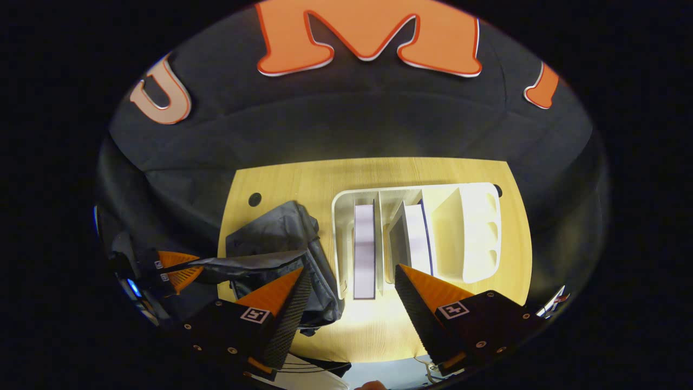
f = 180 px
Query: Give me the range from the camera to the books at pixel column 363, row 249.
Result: 207mm.
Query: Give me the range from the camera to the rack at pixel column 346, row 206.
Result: 351mm.
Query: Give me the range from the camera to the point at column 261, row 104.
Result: 267mm.
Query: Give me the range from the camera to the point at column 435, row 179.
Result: 503mm.
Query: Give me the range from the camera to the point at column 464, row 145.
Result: 427mm.
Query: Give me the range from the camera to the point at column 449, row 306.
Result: 65mm.
